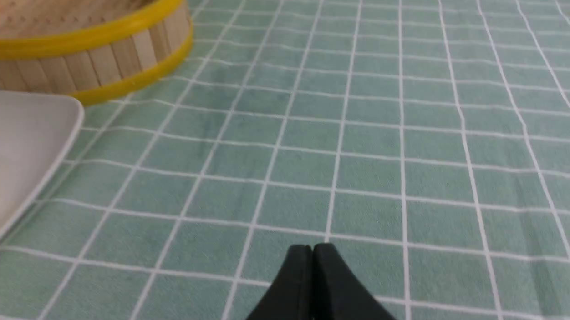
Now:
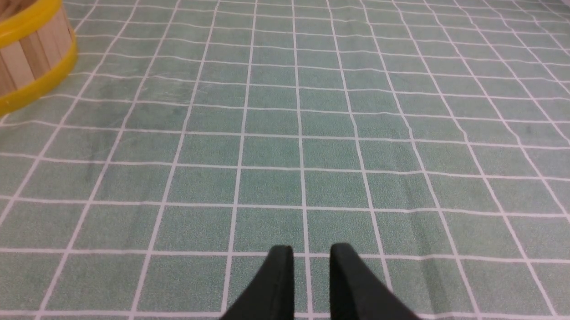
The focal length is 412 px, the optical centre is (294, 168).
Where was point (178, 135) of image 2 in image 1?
[281, 119]
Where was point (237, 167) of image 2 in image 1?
[336, 153]
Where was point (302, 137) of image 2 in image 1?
[403, 128]
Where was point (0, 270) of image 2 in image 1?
[124, 228]
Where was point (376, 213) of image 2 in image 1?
[482, 209]
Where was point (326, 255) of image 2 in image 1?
[425, 246]
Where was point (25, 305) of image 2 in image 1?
[142, 262]
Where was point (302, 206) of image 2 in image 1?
[401, 195]
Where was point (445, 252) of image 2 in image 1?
[558, 255]
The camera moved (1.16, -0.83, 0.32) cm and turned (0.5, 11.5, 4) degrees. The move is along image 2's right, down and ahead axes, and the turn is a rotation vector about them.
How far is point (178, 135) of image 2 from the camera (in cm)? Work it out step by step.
Match in image 1: (281, 119)
Lens distortion: small
Without the rotation = (281, 119) rotated by (-0.5, -11.5, -4) degrees = (193, 125)
Parallax in x = 193 - 178 = 15 px
Pixels from centre = 193 - 294 = -101 px
Depth = (focal length * move right - pixels from centre * move ahead) / parallax = (412 * 1.16 - (-101) * 0.32) / 15 = (477.92 - (-32.32)) / 15 = 510.24 / 15 = 34.0 cm
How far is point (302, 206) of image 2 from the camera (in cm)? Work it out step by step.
Match in image 1: (401, 195)
Lens distortion: small
Without the rotation = (401, 195) rotated by (-0.5, -11.5, -4) degrees = (318, 193)
Parallax in x = 318 - 302 = 16 px
Pixels from centre = 318 - 294 = 24 px
Depth = (focal length * move right - pixels from centre * move ahead) / parallax = (412 * 1.16 - 24 * 0.32) / 16 = (477.92 - 7.68) / 16 = 470.24 / 16 = 29.4 cm
